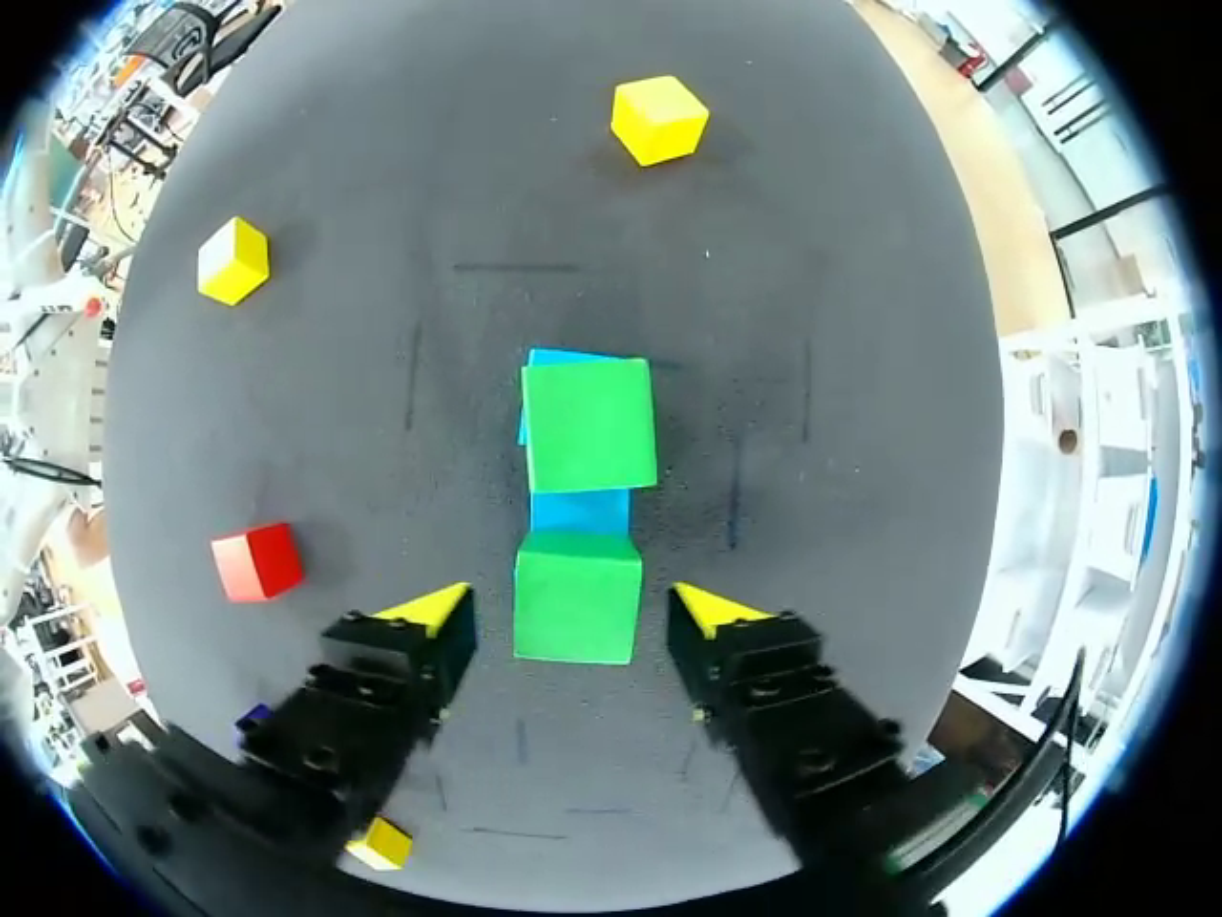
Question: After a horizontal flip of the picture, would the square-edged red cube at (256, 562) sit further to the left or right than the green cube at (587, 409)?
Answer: Right

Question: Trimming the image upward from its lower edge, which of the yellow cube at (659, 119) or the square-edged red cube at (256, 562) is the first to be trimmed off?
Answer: The square-edged red cube

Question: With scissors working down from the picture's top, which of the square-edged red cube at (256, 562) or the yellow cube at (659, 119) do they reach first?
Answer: The yellow cube

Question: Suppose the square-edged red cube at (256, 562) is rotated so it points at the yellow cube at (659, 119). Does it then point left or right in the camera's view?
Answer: Right

